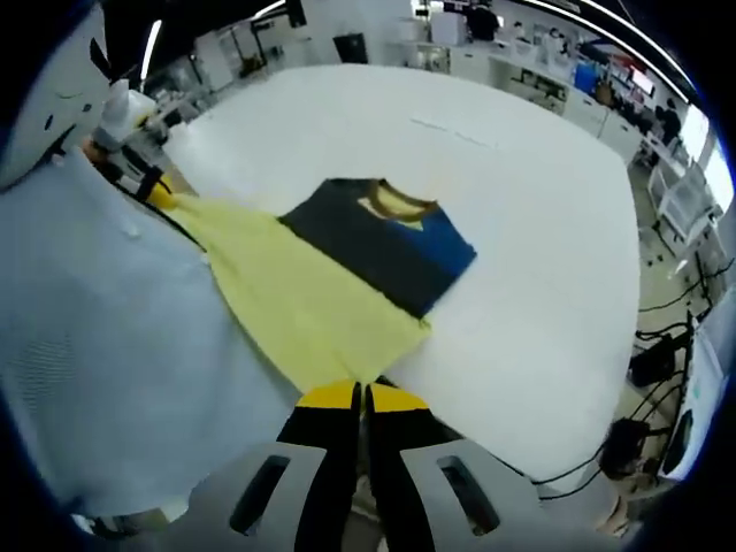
At what distance from the camera does the spot at pixel <421, 370> appear?
(A) 61.5 cm (B) 130.8 cm (C) 278.2 cm (D) 28.9 cm
-> D
Is the spot at pixel <481, 441> or is the spot at pixel <432, 171> the farther one from the camera?
(A) the spot at pixel <481, 441> (B) the spot at pixel <432, 171>
-> B
The spot at pixel <530, 165> closer than 29 cm to the lens?
(A) Yes (B) No
-> B
Tell me how far into the scene the spot at pixel <510, 252> sits, measured from the camera.
(A) 96.4 cm (B) 35.0 cm (C) 21.1 cm (D) 58.1 cm
-> B
Please tell me the depth of the spot at pixel <492, 436> as seen from the camera.
(A) 22.9 cm (B) 46.4 cm (C) 191.3 cm (D) 94.3 cm
-> A
Tell me the distance from the camera to the spot at pixel <560, 359>.
(A) 49.7 cm (B) 13.0 cm (C) 25.4 cm (D) 6.7 cm
-> C
